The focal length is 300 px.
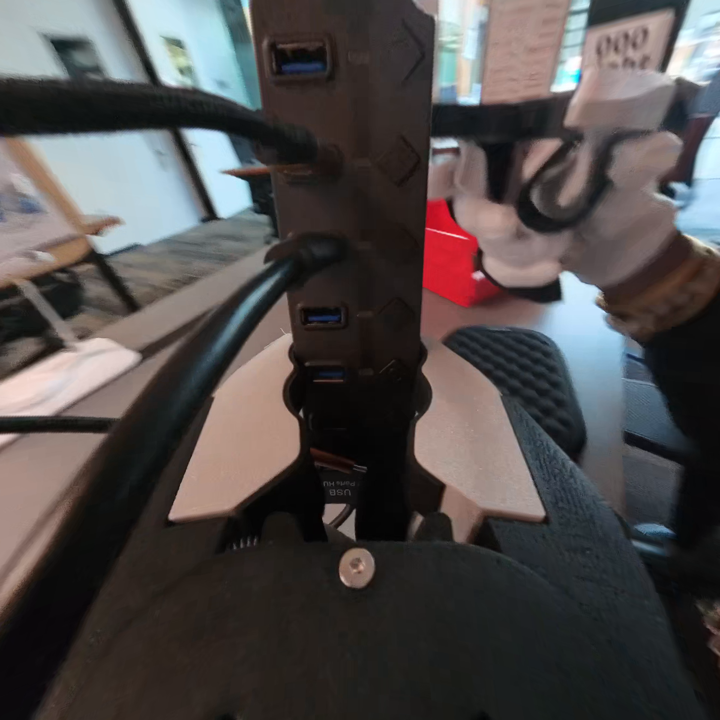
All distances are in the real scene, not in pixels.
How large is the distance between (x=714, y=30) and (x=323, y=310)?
6042 millimetres

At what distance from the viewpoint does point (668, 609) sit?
0.597 feet

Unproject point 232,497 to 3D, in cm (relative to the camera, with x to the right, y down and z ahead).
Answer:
(-2.7, 2.9, 6.4)

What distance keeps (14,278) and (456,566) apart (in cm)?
53.2

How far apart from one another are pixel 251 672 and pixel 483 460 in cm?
5.7

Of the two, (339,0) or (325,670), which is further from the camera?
(339,0)

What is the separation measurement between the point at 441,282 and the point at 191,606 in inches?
17.86

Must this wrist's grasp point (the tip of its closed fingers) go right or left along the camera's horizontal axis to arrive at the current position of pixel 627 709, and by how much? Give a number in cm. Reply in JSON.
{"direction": "right", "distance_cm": 3.3}

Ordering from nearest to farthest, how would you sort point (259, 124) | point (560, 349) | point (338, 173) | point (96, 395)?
point (259, 124), point (338, 173), point (560, 349), point (96, 395)

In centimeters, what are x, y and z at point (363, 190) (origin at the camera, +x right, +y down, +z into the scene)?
(0.1, -4.8, 8.5)

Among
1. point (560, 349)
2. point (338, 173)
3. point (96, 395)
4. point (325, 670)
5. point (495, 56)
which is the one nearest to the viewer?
point (325, 670)

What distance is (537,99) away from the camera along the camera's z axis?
0.550ft

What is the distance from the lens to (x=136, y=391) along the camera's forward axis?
15.61 inches

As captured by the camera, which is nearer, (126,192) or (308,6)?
(308,6)

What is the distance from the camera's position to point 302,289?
0.318ft

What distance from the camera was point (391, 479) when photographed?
0.416 feet

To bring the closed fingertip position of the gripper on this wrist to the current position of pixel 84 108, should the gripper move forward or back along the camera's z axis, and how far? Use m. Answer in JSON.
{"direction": "back", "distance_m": 0.101}

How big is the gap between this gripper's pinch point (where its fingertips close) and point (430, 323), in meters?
0.294

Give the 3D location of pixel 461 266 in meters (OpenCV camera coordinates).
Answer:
(0.131, -0.121, 0.392)

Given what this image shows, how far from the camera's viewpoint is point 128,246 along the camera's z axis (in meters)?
3.932

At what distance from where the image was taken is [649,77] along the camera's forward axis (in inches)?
4.02

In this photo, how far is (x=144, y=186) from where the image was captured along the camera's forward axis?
3.908 m

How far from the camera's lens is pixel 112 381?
42.4 centimetres

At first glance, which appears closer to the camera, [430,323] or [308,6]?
[308,6]

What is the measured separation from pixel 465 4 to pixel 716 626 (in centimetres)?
746.0

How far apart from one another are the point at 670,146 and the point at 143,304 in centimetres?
310.6

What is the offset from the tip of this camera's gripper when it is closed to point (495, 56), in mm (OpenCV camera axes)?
(459, -1017, 880)
